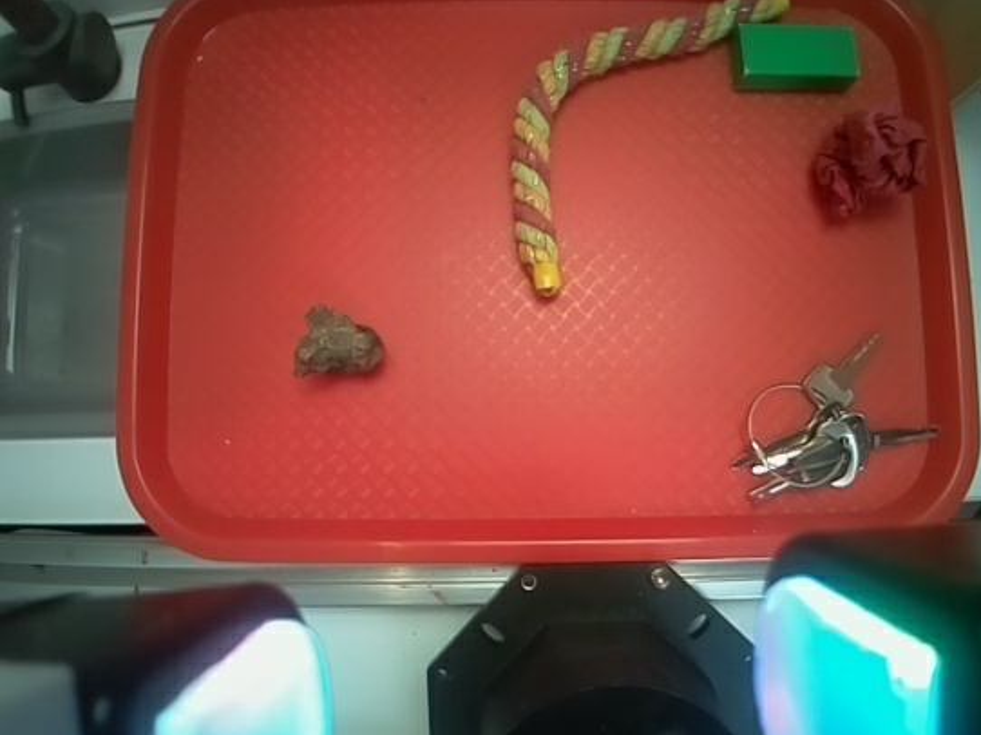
Operator: To pick up the green block, how wide is it across? A rough figure will do. Don't use digits.
Robot: Three centimetres
Operator: Work out how far the tray is from the camera's viewpoint. A rough figure will do. Don't use digits.
Robot: Twenty-nine centimetres
